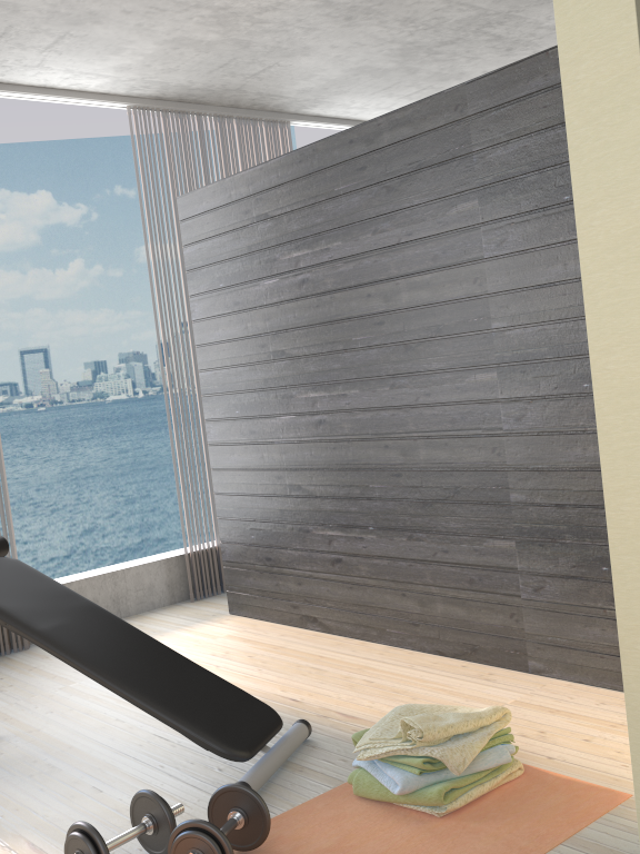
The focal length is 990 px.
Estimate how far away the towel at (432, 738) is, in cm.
278.3
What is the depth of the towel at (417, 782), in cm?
279.4
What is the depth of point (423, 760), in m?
2.77
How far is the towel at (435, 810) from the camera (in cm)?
277.9
